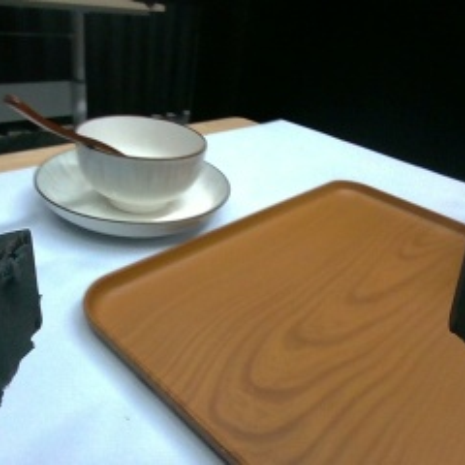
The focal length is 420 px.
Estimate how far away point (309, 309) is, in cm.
30.0
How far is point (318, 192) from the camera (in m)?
0.469
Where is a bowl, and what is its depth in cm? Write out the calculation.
Pixel: (140, 179)
Endpoints: (78, 163), (202, 163)
Size in pixels = 202 - 78 = 124 px
Actual size ≈ 10.3 cm
Depth = focal length × actual size / size in pixels = 420 × 10.3 / 124 = 34.9 cm
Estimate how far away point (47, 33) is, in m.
1.830
